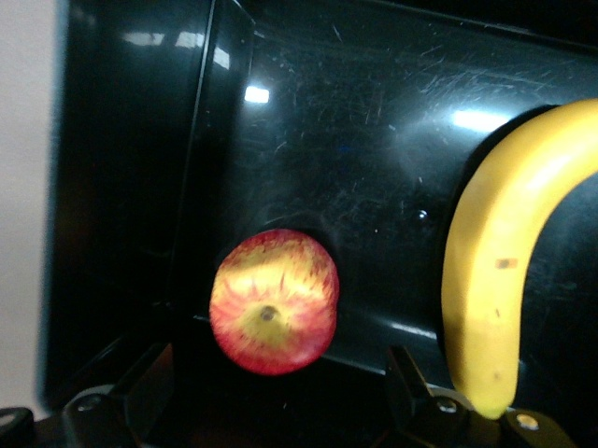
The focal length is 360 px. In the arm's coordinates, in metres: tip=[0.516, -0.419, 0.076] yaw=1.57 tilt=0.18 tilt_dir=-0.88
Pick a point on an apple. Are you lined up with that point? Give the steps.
Apple: at (274, 301)
Where the gripper would land: (283, 352)
Error right in the image ≈ -0.003 m
Error up in the image ≈ 0.027 m
Image right, in the arm's axes = (cos(yaw), sin(yaw)) = (cos(1.57), sin(1.57)) = (0.001, 1.000)
Image up, in the arm's axes = (-sin(yaw), cos(yaw)) = (-1.000, 0.001)
Move = error right × image right + error up × image up = -0.003 × (0.001, 1.000) + 0.027 × (-1.000, 0.001) = (-0.027, -0.003) m
New position = tip + move = (0.516, -0.419) + (-0.027, -0.003) = (0.489, -0.422) m
Length of the move = √((-0.027)² + (-0.003)²) = 0.027 m
Lined up (within 0.02 m)? 0.027 ≥ 0.02, so no
